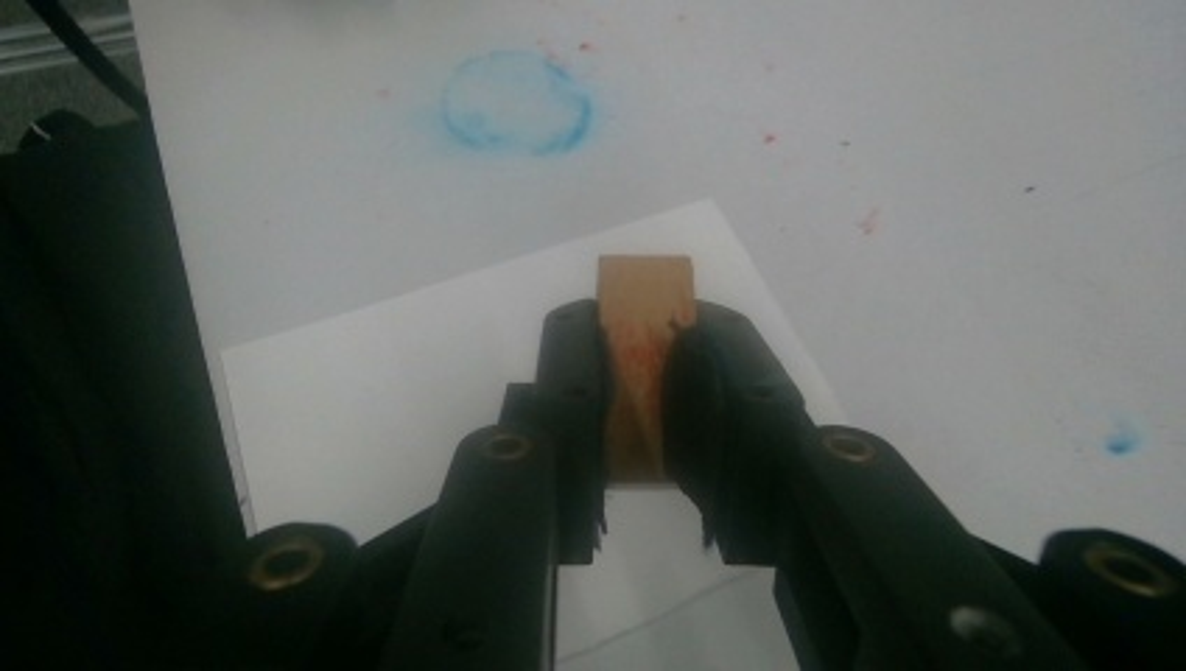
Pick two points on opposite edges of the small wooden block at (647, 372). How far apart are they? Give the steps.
Actual size: about 4.0 cm
Opposite edges: (647, 258), (647, 482)
Size in the image = 482 - 258 = 224 px
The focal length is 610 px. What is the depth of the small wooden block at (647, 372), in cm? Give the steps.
Depth = focal length * actual size / size in the image = 610 * 4.0 / 224 = 10.9 cm
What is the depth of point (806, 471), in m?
0.07
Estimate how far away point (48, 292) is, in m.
0.16
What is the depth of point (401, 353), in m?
0.16
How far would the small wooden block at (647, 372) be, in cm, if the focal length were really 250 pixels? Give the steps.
Depth = focal length * actual size / size in the image = 250 * 4.0 / 224 = 4.5 cm
